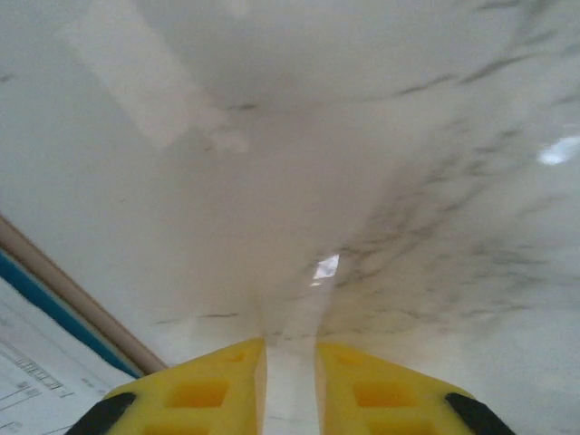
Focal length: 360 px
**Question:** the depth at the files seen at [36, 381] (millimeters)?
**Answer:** ~125 millimeters

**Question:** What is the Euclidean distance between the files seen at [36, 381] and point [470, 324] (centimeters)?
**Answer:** ~14.2 centimeters

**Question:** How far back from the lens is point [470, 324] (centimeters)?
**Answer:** ~7.9 centimeters

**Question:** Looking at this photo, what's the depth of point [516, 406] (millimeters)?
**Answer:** ~90 millimeters

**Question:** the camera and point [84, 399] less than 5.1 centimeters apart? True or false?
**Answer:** false

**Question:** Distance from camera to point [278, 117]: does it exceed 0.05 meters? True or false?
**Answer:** true

